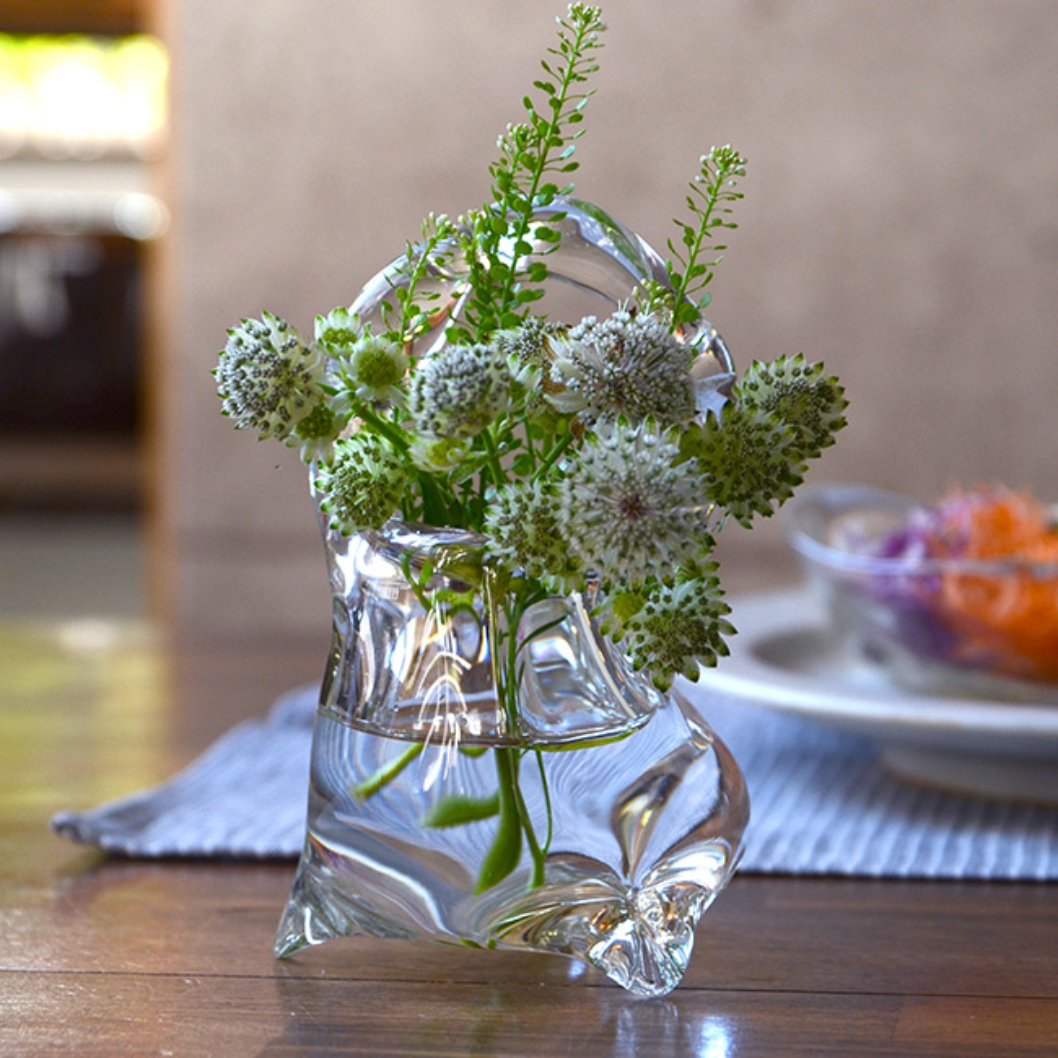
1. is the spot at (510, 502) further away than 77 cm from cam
no
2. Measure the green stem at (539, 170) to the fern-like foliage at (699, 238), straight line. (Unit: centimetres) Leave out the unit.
3.5
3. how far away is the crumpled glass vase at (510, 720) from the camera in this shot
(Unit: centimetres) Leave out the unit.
47.6
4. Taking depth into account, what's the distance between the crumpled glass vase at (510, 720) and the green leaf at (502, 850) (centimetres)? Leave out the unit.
2.7
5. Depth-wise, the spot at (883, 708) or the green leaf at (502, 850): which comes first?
green leaf at (502, 850)
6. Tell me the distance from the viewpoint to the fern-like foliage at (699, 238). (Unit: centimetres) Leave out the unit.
47.1
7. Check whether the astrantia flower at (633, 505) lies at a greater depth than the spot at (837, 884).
no
